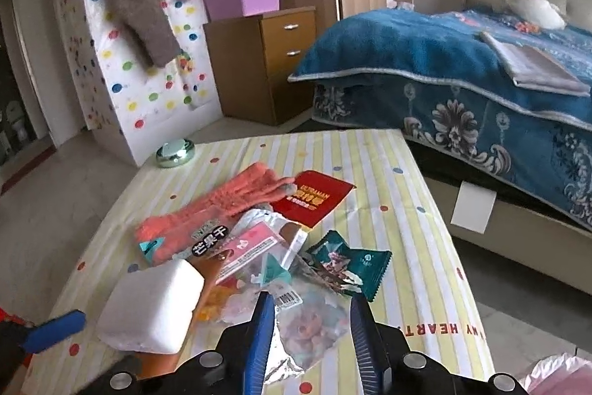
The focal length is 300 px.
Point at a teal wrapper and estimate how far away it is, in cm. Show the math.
Location: (348, 264)
Endpoints: (306, 250), (382, 278)
Size in the image = √((382 − 306)² + (278 − 250)²) = 81 px
Actual size ≈ 6.9 cm
Depth = focal length × actual size / size in the image = 300 × 6.9 / 81 = 25.6 cm
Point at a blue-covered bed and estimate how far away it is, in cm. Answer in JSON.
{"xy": [529, 89], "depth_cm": 33.8}
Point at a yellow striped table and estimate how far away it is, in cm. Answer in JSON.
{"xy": [435, 248], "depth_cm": 28.5}
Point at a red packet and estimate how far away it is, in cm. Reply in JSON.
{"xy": [316, 199], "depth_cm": 34.2}
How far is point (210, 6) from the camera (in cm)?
118.7
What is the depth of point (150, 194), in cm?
39.3
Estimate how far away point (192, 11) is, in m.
1.175
